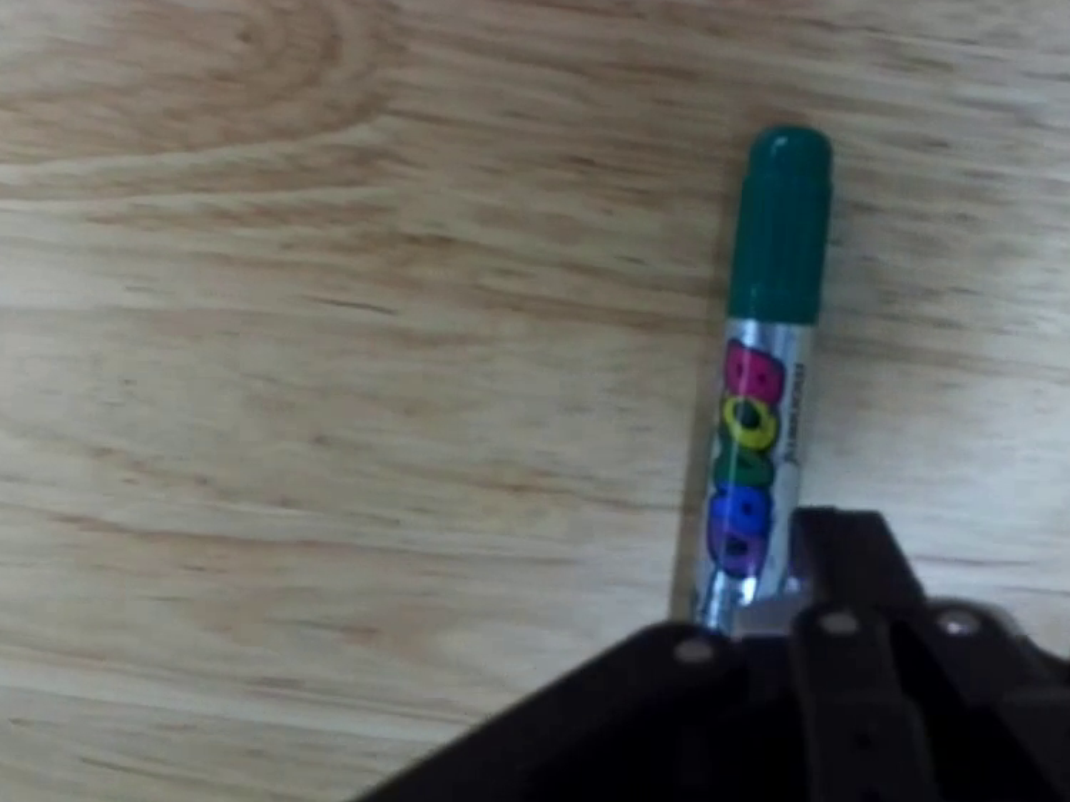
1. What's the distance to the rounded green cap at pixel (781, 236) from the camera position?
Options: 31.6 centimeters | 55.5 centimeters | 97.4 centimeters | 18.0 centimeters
18.0 centimeters
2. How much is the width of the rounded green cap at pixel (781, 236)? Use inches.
0.6 inches
